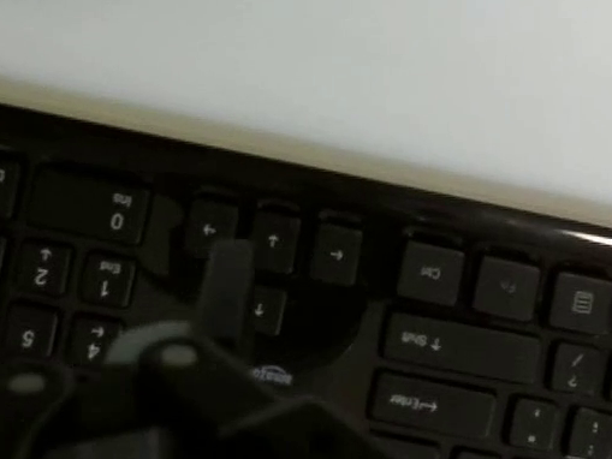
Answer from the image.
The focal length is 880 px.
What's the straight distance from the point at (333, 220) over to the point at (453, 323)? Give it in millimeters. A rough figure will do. 48 millimeters
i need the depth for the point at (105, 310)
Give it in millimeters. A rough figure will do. 261 millimeters
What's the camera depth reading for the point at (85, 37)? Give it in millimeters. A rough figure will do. 265 millimeters
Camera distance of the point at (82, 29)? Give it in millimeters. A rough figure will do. 265 millimeters
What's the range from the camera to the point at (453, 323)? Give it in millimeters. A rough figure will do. 266 millimeters
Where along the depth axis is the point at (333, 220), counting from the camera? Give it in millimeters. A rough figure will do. 263 millimeters
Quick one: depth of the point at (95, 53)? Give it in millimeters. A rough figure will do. 266 millimeters
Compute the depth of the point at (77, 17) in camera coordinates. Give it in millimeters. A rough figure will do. 264 millimeters
